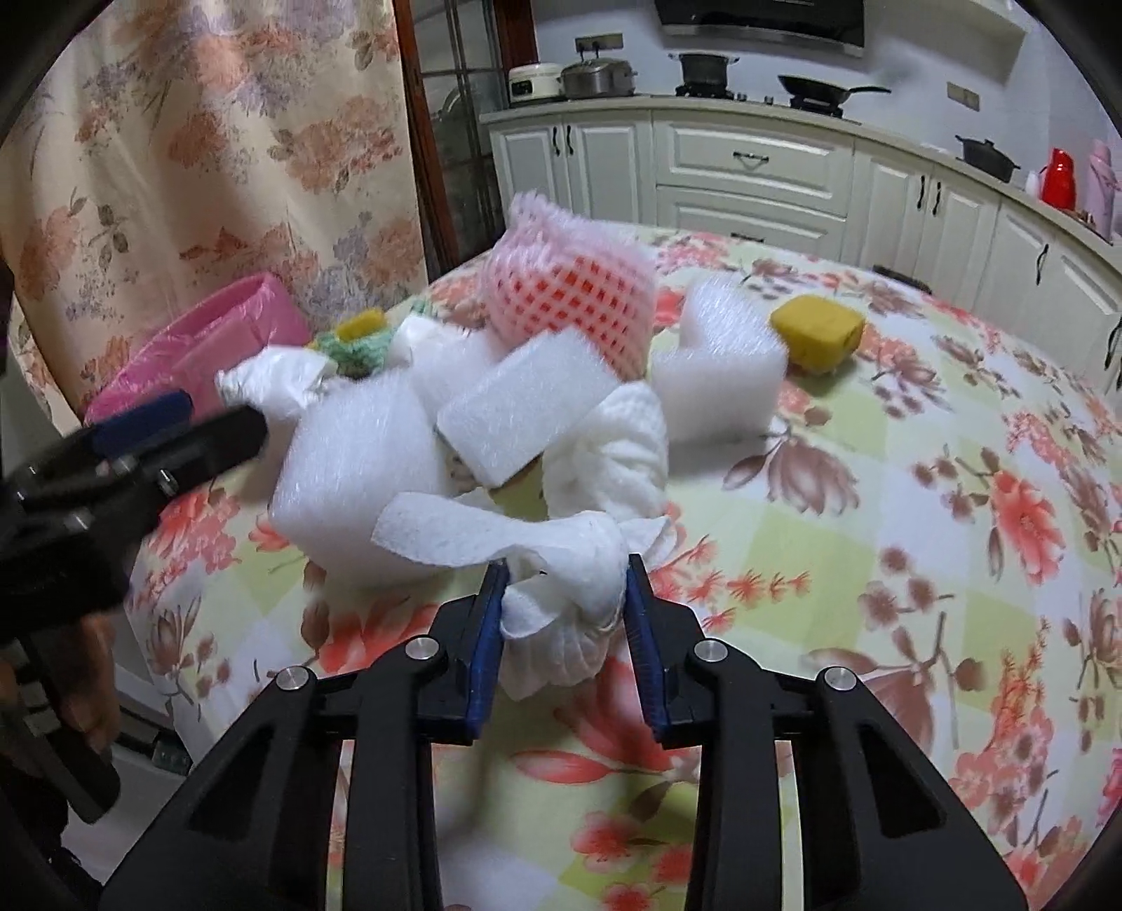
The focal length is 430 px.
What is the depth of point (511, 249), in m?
0.194
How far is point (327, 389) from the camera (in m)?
0.218
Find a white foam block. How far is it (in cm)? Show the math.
Location: (551, 380)
Edges: (460, 455), (595, 349)
Span in the image = √((595 − 460)² + (455 − 349)²) = 172 px
Actual span ≈ 5.7 cm
Depth = focal length × actual span ÷ span in the image = 430 × 5.7 ÷ 172 = 14.2 cm
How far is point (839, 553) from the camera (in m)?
0.153
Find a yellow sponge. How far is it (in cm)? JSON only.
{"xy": [820, 330], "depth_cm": 21.2}
